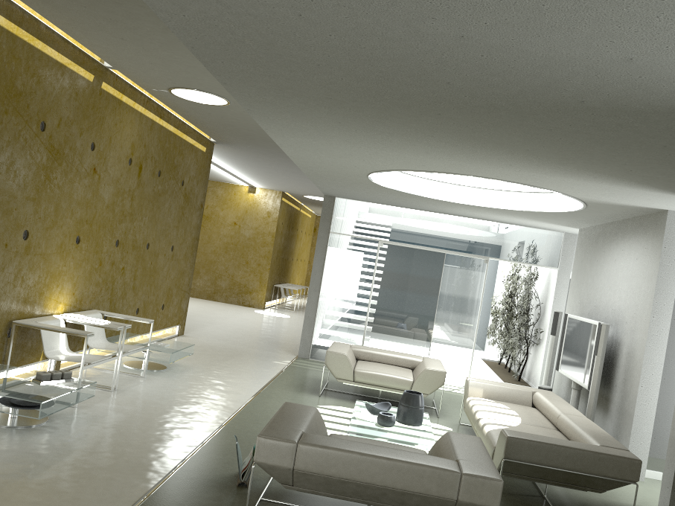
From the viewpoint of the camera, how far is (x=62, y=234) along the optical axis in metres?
6.65

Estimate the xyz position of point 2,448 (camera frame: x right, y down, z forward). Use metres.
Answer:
(-2.35, 1.37, 4.61)

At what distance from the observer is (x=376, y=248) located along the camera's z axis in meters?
10.8

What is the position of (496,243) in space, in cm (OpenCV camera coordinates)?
(255, -15, 1060)

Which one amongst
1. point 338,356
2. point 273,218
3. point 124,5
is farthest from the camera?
point 273,218

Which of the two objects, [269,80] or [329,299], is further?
[329,299]

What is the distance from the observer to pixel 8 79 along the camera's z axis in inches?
213

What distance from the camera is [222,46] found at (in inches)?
138

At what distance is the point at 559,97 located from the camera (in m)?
3.44

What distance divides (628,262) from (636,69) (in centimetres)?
505

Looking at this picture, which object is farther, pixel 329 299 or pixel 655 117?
pixel 329 299

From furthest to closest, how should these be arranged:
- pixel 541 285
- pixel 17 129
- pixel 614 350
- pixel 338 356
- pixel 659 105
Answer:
pixel 541 285 → pixel 338 356 → pixel 614 350 → pixel 17 129 → pixel 659 105

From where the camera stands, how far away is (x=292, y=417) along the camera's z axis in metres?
4.45

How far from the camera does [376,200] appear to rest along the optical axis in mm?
10388

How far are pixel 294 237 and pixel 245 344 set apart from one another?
1044cm

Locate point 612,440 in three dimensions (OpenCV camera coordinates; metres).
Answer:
(2.25, 1.53, 5.36)

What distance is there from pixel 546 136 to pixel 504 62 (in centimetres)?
143

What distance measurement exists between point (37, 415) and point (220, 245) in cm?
1348

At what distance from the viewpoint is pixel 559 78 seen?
10.3ft

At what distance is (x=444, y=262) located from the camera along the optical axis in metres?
10.6

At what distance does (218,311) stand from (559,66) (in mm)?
13597

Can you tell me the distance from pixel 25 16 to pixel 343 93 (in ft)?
10.3

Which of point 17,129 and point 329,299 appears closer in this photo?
point 17,129
